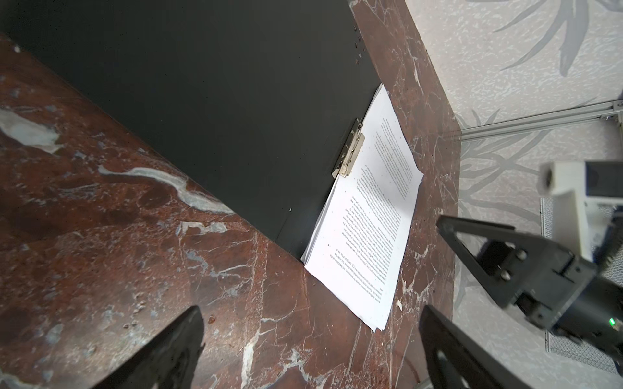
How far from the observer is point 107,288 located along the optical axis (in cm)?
12.7

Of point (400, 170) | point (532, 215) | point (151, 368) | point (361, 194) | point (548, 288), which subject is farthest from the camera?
point (532, 215)

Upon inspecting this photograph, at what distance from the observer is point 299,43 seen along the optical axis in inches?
9.31

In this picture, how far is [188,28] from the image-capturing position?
0.16 m

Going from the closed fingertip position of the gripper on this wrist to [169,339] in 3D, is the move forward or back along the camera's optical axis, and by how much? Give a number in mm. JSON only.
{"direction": "back", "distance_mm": 20}

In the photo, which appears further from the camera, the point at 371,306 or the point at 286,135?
the point at 371,306

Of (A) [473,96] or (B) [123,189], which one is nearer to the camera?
(B) [123,189]

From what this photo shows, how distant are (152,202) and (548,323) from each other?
317 millimetres

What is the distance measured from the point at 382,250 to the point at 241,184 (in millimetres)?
259

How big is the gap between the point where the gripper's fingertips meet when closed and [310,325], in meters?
0.17

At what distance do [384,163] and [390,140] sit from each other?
1.98 inches

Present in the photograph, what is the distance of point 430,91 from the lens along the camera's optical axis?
55.0 centimetres

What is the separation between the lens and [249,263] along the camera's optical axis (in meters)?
0.19

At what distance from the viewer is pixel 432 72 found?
56.2 cm

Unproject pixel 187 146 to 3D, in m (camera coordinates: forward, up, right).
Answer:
(0.157, 0.032, -0.088)

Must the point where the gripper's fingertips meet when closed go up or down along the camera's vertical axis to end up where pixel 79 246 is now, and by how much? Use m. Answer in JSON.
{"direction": "up", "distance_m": 0.024}

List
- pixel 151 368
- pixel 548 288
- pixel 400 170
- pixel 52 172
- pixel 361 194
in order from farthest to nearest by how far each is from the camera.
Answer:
pixel 400 170 → pixel 361 194 → pixel 548 288 → pixel 52 172 → pixel 151 368

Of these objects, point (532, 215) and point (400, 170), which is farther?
point (532, 215)

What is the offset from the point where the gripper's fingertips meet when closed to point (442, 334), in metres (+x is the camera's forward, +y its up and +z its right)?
(-0.017, 0.004, 0.047)

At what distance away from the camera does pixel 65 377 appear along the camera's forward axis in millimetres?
115

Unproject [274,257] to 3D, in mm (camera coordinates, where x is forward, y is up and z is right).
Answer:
(209, -58, -35)

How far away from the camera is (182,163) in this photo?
0.15 meters

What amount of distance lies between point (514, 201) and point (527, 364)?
0.42m

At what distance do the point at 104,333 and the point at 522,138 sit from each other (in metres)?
1.03

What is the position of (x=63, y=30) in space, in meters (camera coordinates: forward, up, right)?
(0.116, 0.081, -0.132)

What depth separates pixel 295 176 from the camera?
22.8cm
